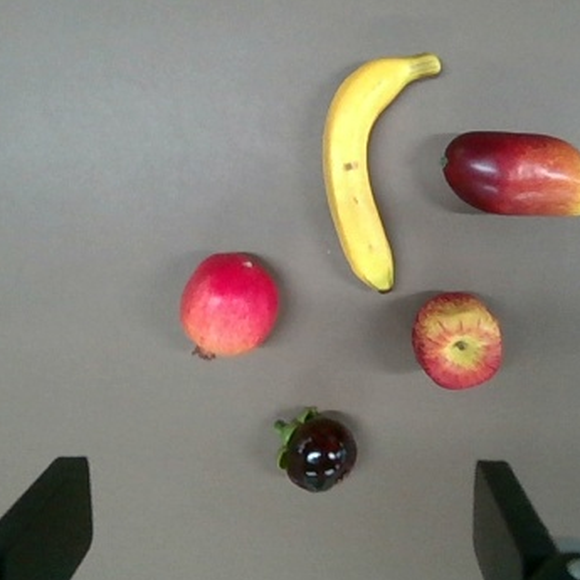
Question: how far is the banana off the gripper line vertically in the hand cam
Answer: 0.154 meters up

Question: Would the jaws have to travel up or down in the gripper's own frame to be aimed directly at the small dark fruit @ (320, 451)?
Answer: down

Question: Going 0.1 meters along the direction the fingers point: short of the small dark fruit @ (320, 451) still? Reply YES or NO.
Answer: YES

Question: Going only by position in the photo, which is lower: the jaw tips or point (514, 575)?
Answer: point (514, 575)

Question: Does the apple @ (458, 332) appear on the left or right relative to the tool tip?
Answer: right

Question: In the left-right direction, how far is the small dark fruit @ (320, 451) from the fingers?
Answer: 0.007 meters right

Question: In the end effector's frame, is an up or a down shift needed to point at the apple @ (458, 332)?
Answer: down

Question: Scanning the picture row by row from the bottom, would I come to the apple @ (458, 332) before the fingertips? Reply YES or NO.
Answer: NO

